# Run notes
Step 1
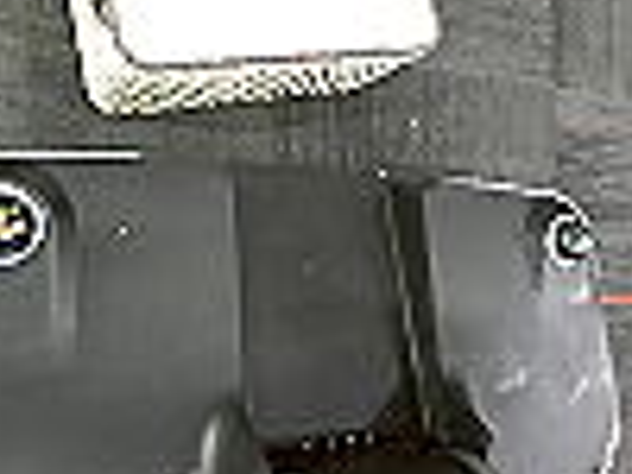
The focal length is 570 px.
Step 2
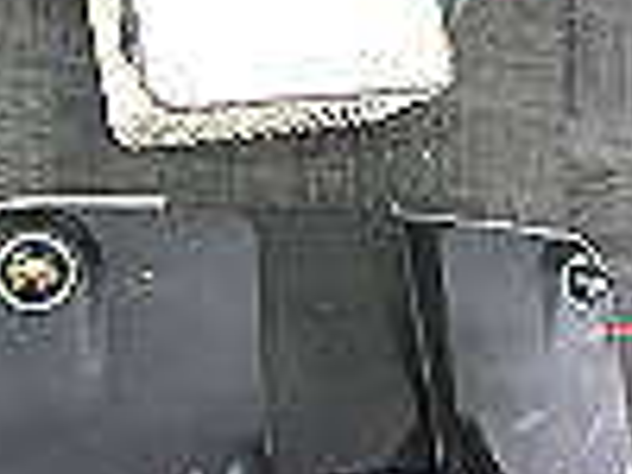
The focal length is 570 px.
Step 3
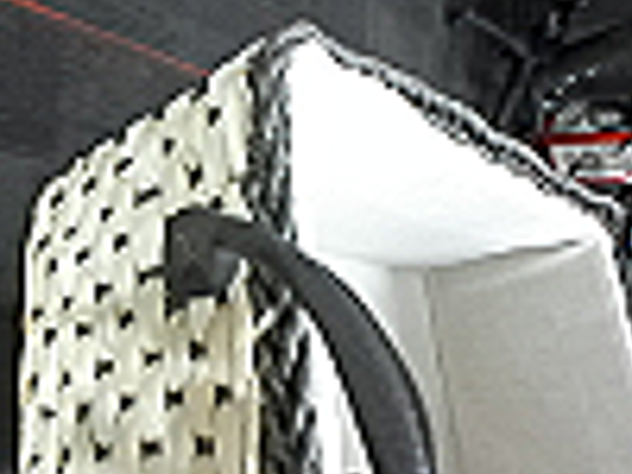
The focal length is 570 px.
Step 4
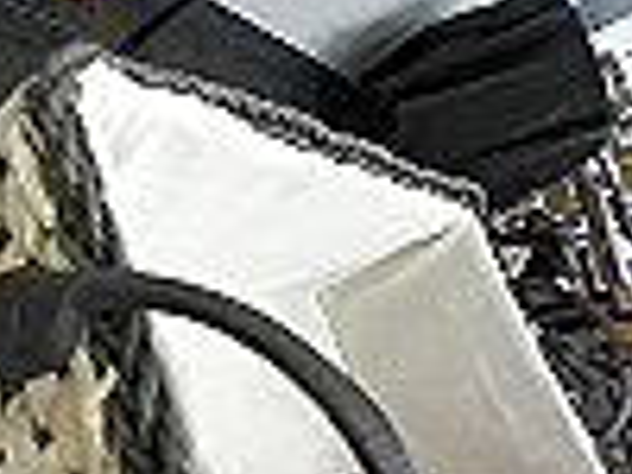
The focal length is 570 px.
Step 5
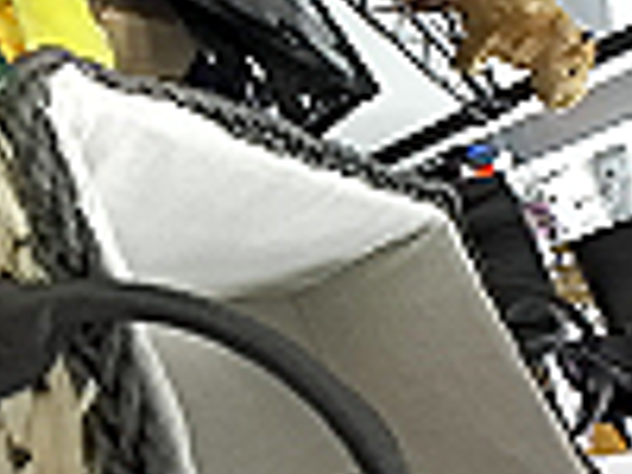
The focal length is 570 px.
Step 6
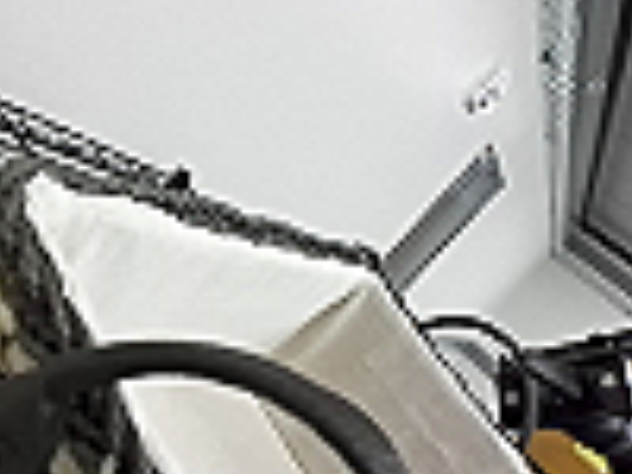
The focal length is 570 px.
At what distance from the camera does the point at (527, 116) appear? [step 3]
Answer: The point at (527, 116) sits about 222.0 centimeters away.
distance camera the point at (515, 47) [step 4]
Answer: It's about 156.1 centimeters away.
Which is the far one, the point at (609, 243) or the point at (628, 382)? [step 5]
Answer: The point at (609, 243) is farther.
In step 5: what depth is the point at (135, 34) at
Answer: Around 50.3 centimeters.
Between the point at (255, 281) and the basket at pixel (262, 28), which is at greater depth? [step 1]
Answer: The basket at pixel (262, 28) is the more distant one.
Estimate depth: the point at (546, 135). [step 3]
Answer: 228.1 centimeters, roughly.
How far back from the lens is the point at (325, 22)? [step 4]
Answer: 185.2 centimeters, roughly.
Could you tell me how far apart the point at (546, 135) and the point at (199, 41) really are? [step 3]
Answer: Roughly 162.2 centimeters.
